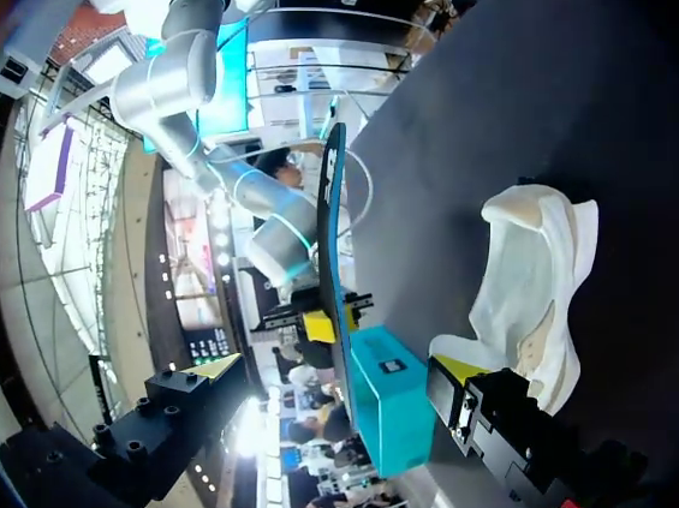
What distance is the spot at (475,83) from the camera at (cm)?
26.3 centimetres
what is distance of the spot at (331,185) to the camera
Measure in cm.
18.0 centimetres
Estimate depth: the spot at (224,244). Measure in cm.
632.5 centimetres
